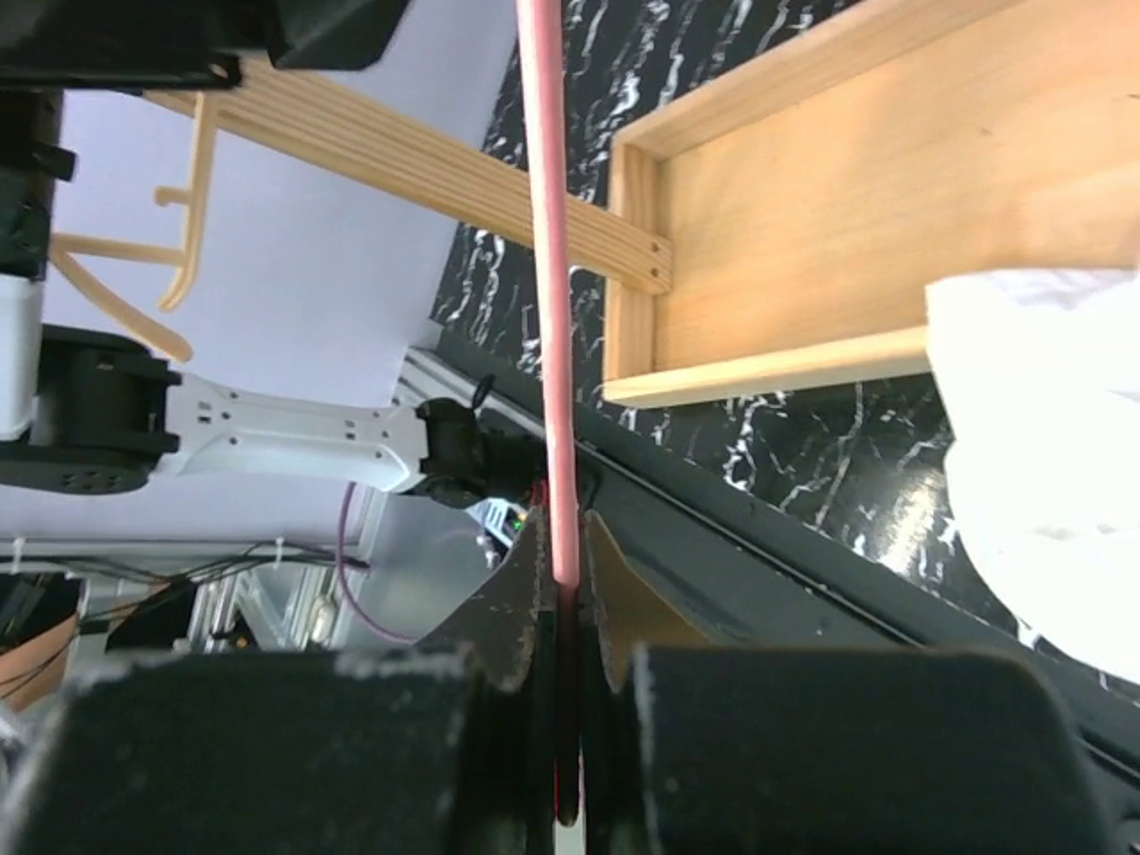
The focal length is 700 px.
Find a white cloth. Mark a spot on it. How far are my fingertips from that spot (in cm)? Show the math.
Where the fingertips would meet: at (568, 526), depth ≈ 14.9 cm
White cloth: at (1035, 348), depth ≈ 34.2 cm
Forward = object depth − fingertip depth = 34.2 − 14.9 = 19.3 cm
Right of the fingertips ≈ 22.9 cm
Down from the fingertips ≈ -6.2 cm
Total distance = √(forward² + right² + down²) = √(19.3² + 22.9² + (-6.2)²) = 30.6 cm
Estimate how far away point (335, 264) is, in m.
0.825
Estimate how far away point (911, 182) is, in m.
0.453
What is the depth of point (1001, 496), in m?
0.373
